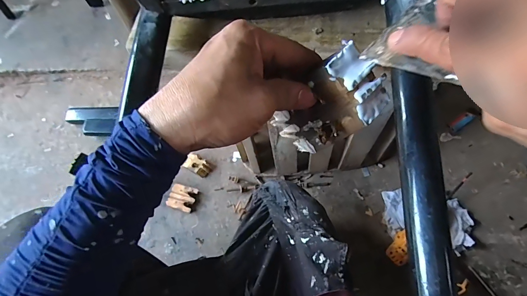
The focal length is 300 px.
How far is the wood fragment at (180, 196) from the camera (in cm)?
84.1
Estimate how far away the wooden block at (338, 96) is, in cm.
26.2
